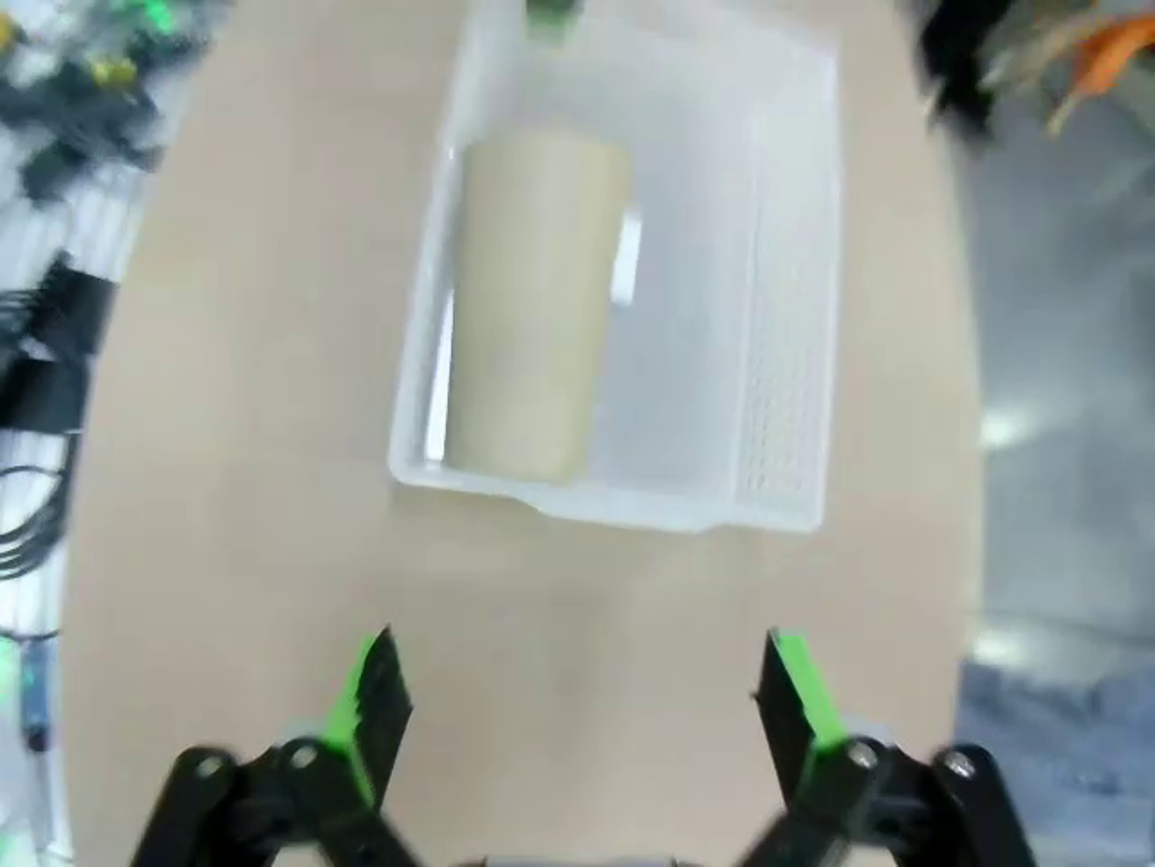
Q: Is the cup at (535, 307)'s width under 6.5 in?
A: Yes.
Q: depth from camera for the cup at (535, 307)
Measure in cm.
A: 27.6 cm.
